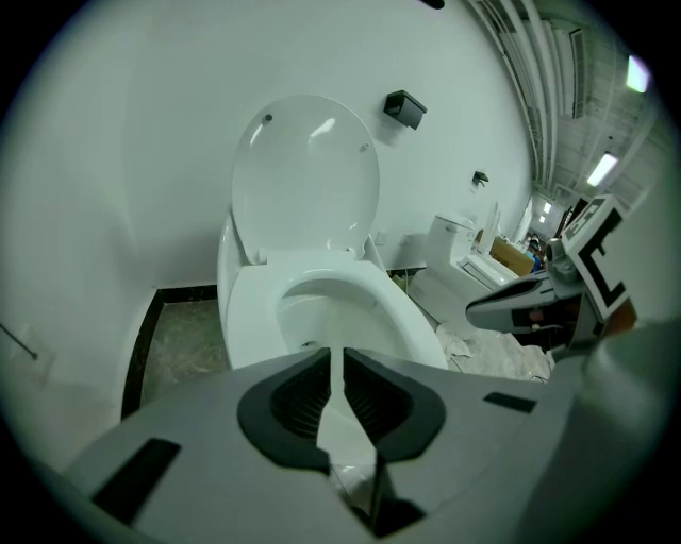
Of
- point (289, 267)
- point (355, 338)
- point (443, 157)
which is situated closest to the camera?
point (289, 267)

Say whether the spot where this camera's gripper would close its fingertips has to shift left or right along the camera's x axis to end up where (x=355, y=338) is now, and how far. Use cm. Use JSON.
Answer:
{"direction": "right", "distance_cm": 4.2}

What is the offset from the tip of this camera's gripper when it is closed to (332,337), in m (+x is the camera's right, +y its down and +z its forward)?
(-0.024, 0.148, 0.351)

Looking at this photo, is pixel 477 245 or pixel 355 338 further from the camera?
pixel 477 245

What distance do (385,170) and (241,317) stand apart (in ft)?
2.898

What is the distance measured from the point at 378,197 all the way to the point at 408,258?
95.1 cm

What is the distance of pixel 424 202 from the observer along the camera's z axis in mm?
978

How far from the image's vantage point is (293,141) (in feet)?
0.942

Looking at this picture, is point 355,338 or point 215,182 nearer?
point 355,338

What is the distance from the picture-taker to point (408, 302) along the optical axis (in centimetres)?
34.4

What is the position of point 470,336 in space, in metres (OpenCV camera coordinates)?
(0.874, 0.430, 0.827)

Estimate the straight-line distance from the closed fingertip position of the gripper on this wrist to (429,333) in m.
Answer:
0.249

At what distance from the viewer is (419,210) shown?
1005 millimetres

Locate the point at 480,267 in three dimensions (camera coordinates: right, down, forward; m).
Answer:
(0.763, -0.021, 0.688)

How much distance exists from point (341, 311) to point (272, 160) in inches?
16.38

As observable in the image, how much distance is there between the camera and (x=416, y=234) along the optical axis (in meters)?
1.127

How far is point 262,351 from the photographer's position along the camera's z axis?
185 millimetres

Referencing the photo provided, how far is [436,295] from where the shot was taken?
3.166 feet

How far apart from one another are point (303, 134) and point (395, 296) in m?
0.427

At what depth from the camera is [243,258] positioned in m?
0.324

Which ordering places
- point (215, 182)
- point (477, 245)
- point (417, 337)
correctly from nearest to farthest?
point (417, 337), point (215, 182), point (477, 245)

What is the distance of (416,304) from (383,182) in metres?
0.866

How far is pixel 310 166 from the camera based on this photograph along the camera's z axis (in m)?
0.329

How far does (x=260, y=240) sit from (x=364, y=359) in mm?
338

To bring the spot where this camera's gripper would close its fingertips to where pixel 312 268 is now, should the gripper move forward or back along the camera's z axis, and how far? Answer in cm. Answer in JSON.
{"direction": "forward", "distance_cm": 24.5}

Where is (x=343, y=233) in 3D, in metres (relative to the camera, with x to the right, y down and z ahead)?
(0.014, -0.105, 0.432)

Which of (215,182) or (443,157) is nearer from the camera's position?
(215,182)
